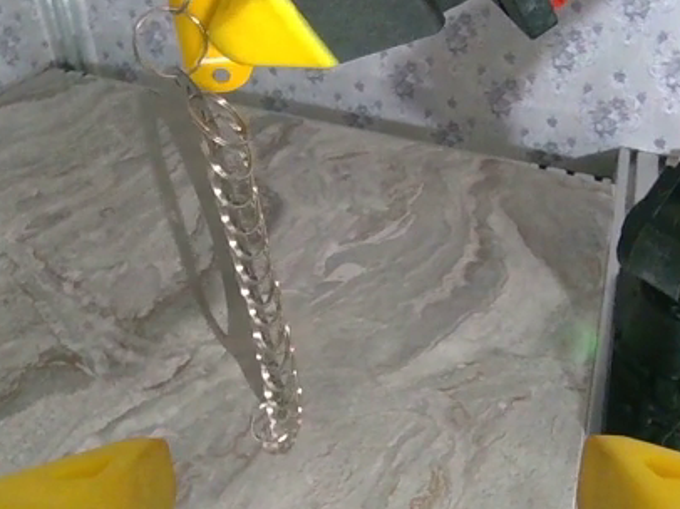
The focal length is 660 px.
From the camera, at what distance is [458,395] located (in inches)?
17.52

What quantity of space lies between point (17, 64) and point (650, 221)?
0.794 m

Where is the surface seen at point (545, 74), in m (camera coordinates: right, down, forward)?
(0.221, -0.194, 0.693)

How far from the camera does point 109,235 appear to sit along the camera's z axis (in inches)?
22.86

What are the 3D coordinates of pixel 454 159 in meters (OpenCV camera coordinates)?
(0.120, -0.099, 0.683)

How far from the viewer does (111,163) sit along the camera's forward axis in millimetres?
674

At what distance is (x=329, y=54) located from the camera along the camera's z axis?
0.636ft

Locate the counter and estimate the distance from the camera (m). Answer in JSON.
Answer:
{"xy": [458, 329], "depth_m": 0.494}

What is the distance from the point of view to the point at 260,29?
188 millimetres

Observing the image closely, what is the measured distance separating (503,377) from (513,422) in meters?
0.038

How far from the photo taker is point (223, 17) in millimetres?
191

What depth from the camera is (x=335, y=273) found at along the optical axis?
1.780 feet

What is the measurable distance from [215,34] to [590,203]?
1.672 ft

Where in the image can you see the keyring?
(248,278)

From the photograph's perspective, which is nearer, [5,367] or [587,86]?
[5,367]

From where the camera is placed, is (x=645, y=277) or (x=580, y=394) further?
(x=580, y=394)

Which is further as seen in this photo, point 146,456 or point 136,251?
point 136,251

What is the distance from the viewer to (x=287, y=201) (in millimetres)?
621

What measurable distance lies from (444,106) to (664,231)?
0.423 metres
